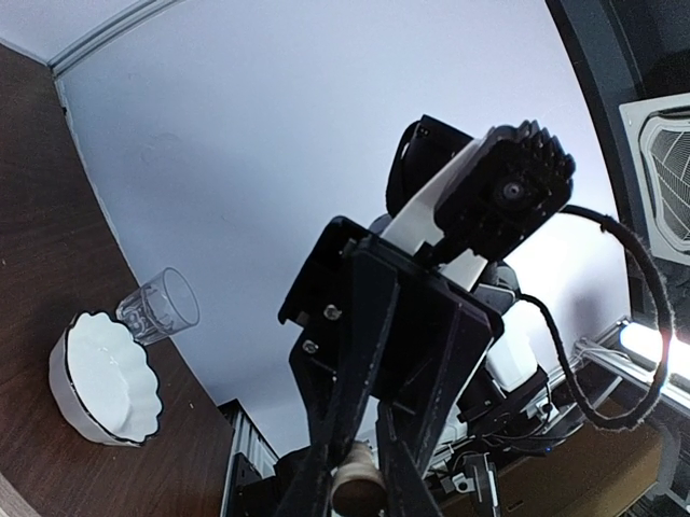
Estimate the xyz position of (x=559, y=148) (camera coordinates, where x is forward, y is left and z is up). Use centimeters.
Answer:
(10.9, -7.2, 4.2)

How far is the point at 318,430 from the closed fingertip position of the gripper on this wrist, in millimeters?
24

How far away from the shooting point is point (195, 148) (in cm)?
52.6

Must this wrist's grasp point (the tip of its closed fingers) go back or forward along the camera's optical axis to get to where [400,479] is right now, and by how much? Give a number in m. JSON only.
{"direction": "back", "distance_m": 0.022}

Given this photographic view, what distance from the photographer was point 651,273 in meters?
0.126

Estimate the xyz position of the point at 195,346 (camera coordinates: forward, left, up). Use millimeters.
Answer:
(582, 277, -135)

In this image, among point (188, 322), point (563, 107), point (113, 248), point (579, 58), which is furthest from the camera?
point (579, 58)

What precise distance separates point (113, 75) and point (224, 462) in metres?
0.663

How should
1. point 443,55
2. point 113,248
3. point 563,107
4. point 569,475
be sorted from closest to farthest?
point 113,248 < point 443,55 < point 563,107 < point 569,475

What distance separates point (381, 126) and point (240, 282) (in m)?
0.347

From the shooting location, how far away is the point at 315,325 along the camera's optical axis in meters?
0.160

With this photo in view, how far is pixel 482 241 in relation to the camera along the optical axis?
13.8 centimetres

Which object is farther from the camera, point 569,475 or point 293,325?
point 569,475

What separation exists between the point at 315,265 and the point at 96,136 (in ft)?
1.872

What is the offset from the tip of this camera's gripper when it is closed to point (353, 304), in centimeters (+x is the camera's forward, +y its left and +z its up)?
(3.5, 0.2, 4.0)

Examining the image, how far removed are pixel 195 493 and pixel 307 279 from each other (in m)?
0.371

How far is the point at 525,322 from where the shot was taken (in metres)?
0.687

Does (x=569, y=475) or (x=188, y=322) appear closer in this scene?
(x=188, y=322)

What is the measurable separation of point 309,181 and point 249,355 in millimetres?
316

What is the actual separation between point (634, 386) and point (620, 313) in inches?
11.42

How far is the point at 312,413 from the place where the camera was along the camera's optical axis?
0.123 m

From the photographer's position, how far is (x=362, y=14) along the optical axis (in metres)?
0.529

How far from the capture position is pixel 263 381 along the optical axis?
0.623 meters

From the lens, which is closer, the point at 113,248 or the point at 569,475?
the point at 113,248

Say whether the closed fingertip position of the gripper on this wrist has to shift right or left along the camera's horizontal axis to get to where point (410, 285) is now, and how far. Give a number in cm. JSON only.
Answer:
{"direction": "right", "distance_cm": 2.2}

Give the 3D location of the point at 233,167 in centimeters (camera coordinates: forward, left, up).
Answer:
(54.3, 19.4, 16.2)

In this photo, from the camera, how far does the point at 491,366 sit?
38.3cm
